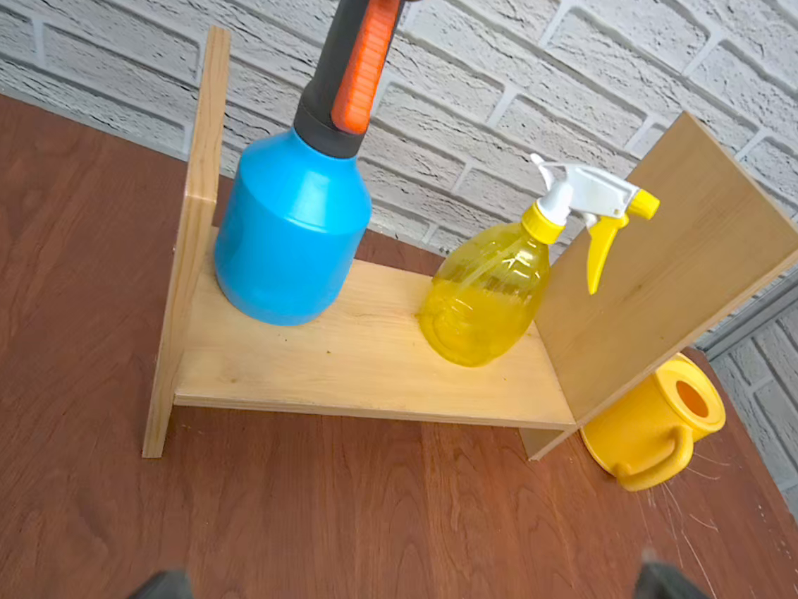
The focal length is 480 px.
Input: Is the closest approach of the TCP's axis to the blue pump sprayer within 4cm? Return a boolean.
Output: false
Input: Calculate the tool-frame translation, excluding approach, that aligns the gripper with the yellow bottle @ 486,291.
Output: right 5.4cm / down 6.5cm
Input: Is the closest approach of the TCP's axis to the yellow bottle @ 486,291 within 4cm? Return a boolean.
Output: false
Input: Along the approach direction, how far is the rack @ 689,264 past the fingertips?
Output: 28.4cm
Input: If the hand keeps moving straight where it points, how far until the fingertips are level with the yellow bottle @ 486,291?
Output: 27.8cm
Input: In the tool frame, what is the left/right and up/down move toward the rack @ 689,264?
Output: right 21.2cm / down 4.6cm
